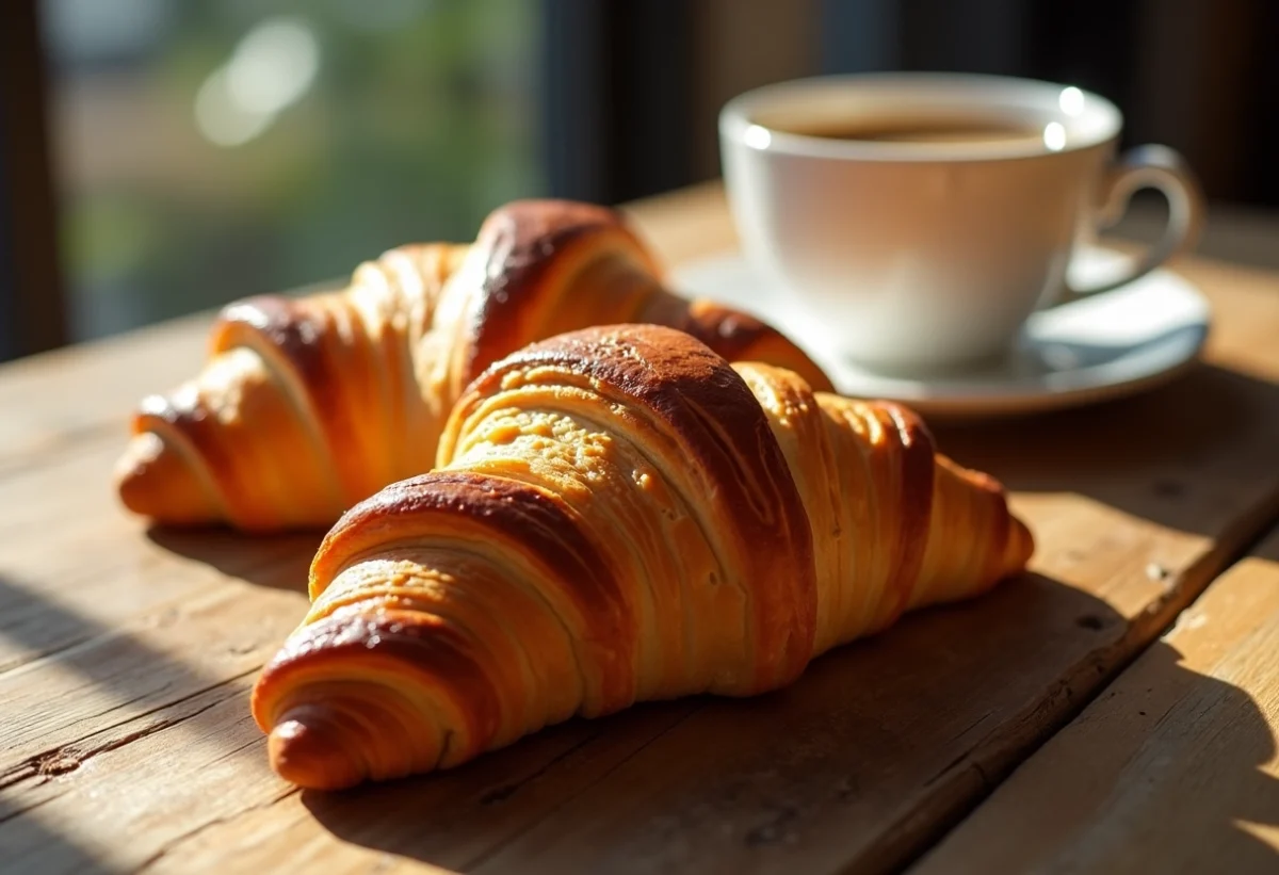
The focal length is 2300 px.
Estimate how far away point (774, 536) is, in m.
0.43
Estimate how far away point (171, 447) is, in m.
0.51
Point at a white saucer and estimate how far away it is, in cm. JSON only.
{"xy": [1037, 363], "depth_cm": 59.9}
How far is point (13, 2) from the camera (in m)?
0.78
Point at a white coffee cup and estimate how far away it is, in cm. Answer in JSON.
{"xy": [935, 208], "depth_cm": 56.8}
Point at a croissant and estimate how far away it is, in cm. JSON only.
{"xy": [616, 555], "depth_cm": 42.8}
